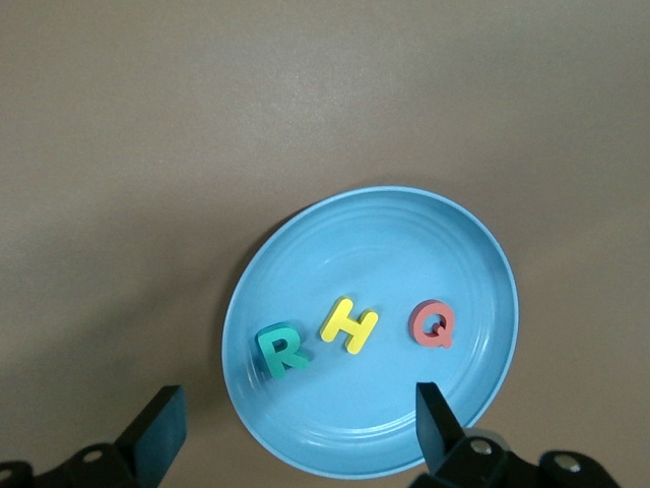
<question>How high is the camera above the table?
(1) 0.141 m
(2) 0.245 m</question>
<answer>2</answer>
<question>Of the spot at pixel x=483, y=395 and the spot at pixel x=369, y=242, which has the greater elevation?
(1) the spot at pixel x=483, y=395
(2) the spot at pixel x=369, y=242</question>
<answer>1</answer>
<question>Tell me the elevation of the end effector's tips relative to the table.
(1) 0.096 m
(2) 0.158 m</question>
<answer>1</answer>
